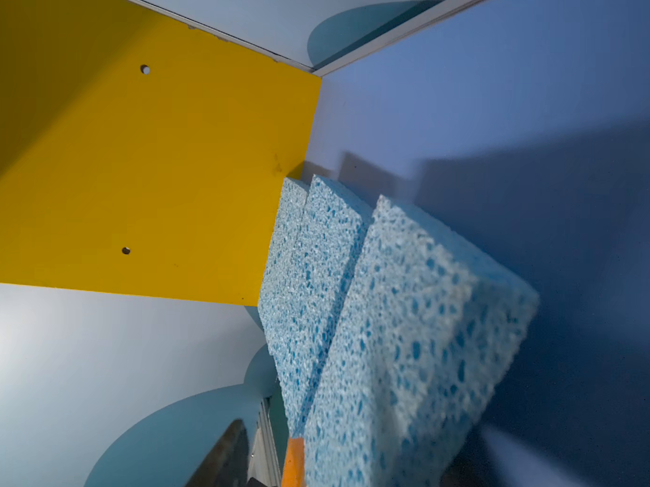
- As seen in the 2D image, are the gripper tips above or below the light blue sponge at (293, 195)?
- Below
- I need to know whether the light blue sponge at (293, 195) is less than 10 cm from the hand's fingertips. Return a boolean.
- False
